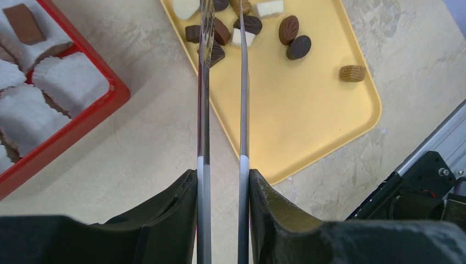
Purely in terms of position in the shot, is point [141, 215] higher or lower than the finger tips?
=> Lower
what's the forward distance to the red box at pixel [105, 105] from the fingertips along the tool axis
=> 10.0 cm
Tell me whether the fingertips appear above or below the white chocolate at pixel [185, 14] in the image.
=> Below
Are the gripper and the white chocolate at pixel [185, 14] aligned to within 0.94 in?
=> No
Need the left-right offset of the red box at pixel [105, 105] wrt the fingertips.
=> Left 12.4 cm
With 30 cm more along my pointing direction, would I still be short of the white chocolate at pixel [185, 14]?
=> No
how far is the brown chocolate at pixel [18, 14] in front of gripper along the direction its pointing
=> 17.4 cm
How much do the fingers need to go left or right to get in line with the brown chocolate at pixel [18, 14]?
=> Left 21.8 cm
